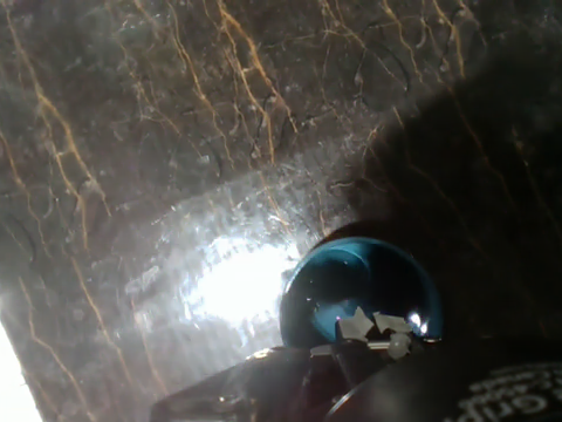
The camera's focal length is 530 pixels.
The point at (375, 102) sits 379 millimetres from the camera.
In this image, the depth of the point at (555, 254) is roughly 366 millimetres.
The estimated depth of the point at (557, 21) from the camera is 377 millimetres.
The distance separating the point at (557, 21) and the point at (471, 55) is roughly 65 millimetres.
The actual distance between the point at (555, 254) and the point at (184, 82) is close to 287 millimetres.
